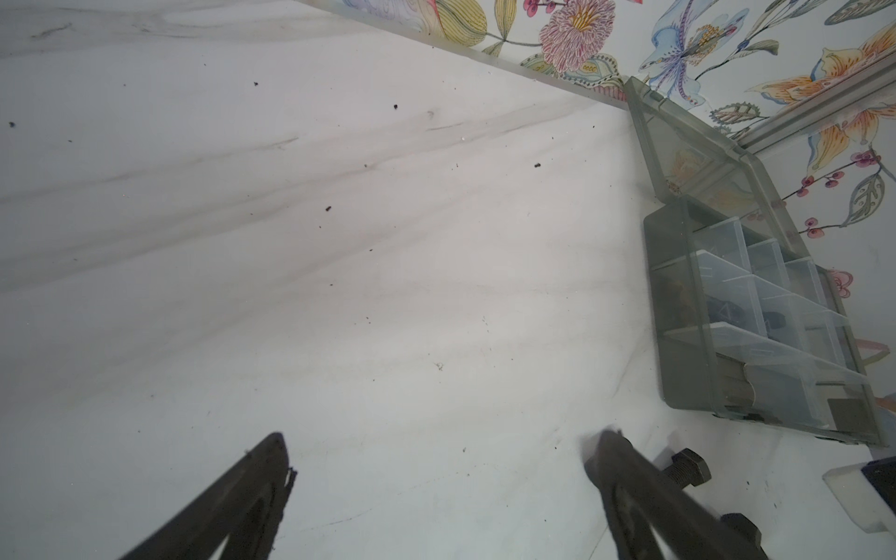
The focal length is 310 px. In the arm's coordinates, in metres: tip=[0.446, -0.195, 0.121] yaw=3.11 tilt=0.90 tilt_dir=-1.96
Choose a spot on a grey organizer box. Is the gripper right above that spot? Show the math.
Grey organizer box: at (760, 358)
Going straight down, the gripper lands at: (370, 424)
Gap right in the picture ≈ 0.392 m
Gap up in the picture ≈ 0.049 m
Picture right, in the arm's axes = (cos(yaw), sin(yaw)) = (cos(3.11), sin(3.11)) = (-1.000, 0.032)
Picture up, in the arm's axes = (-sin(yaw), cos(yaw)) = (-0.032, -1.000)
Move = gap right * picture right + gap up * picture up = 0.392 * (-1.000, 0.032) + 0.049 * (-0.032, -1.000) = (-0.394, -0.036) m
New position = tip + move = (0.446, -0.195) + (-0.394, -0.036) = (0.052, -0.231) m
Length of the move = sqrt((-0.394)^2 + (-0.036)^2) = 0.396 m
Lined up (within 0.02 m)? 0.396 >= 0.02, so no
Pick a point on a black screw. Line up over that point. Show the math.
Black screw: at (689, 469)
Going straight down, the gripper lands at: (370, 424)
Gap right in the picture ≈ 0.254 m
Gap up in the picture ≈ -0.037 m
Picture right, in the arm's axes = (cos(yaw), sin(yaw)) = (cos(3.11), sin(3.11)) = (-1.000, 0.032)
Picture up, in the arm's axes = (-sin(yaw), cos(yaw)) = (-0.032, -1.000)
Move = gap right * picture right + gap up * picture up = 0.254 * (-1.000, 0.032) + (-0.037) * (-0.032, -1.000) = (-0.253, 0.045) m
New position = tip + move = (0.446, -0.195) + (-0.253, 0.045) = (0.193, -0.150) m
Length of the move = sqrt((-0.253)^2 + 0.045^2) = 0.257 m
Lined up to begin with (within 0.02 m)? 0.257 >= 0.02, so no
